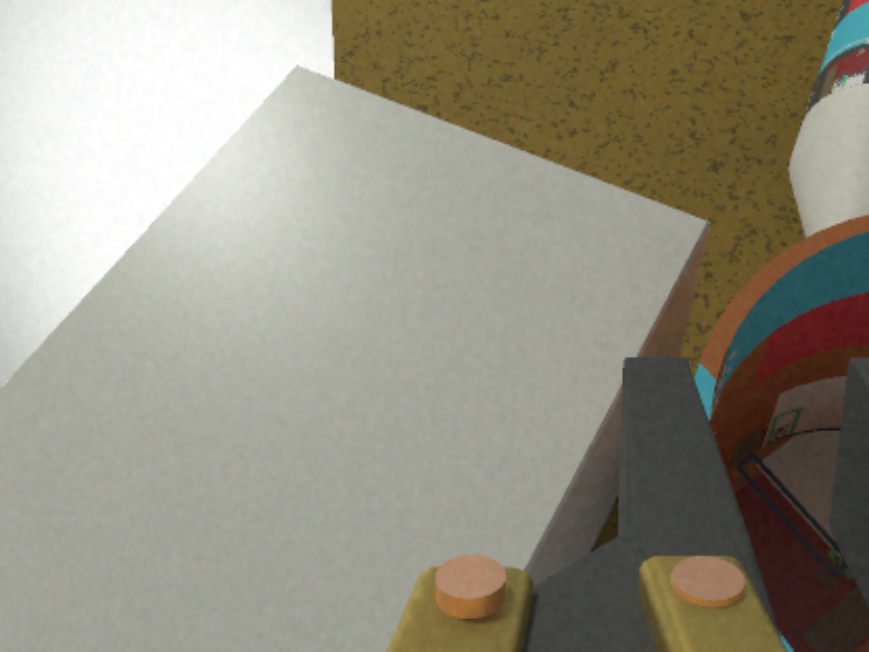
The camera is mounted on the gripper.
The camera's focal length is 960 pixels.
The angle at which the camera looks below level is 58 degrees.
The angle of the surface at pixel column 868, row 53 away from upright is 60 degrees.
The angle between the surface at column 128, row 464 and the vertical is 90 degrees.
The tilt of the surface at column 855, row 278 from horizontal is 88 degrees.
